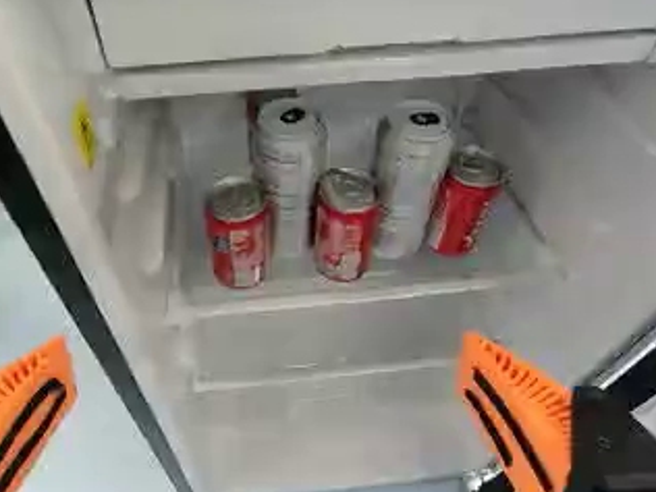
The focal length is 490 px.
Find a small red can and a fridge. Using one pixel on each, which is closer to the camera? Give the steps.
Small red can: at (345, 194), depth ≈ 43.1 cm
Fridge: at (654, 11), depth ≈ 28.7 cm
Compare the depths: 28.7 < 43.1
Closer: fridge
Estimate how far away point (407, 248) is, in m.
0.48
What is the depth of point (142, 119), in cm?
40.9
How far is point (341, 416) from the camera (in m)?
0.76
